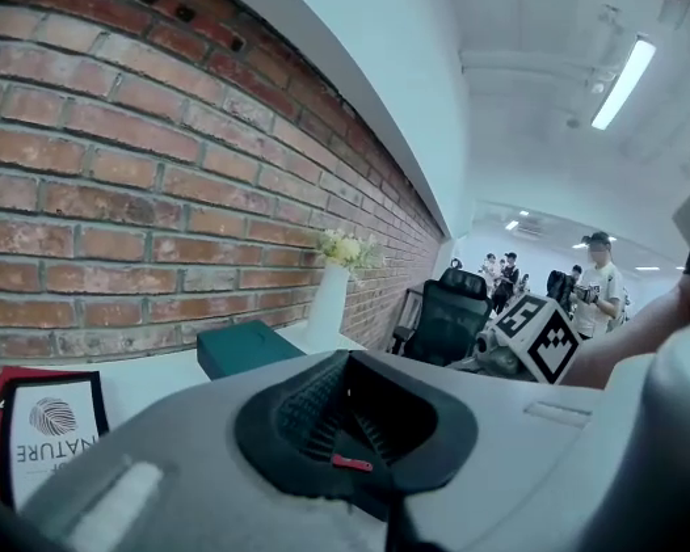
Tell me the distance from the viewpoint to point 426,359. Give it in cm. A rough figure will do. 126 cm
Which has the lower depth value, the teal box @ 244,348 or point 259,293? the teal box @ 244,348
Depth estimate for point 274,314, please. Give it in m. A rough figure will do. 0.54 m
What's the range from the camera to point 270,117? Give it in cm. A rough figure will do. 33 cm
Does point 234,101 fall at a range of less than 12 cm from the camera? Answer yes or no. no
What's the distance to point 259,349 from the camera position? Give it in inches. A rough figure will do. 14 in
